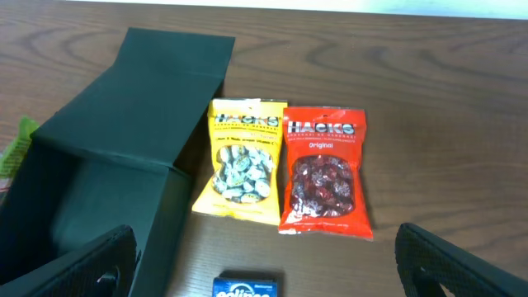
With a barrier placed midway between the yellow snack pouch at x=239, y=195 and the red snack pouch at x=325, y=130, which side of it in the image, left or right, would the arm reach to grab the yellow snack pouch at x=239, y=195? -> left
If a printer prints this photo starting from its top edge, which of the yellow snack pouch at x=239, y=195 or the red snack pouch at x=325, y=130 gets printed first? -> the red snack pouch
Which way, left or right in the image, would the yellow snack pouch at x=239, y=195 be shoved if the red snack pouch at x=325, y=130 were pushed straight into it? -> left
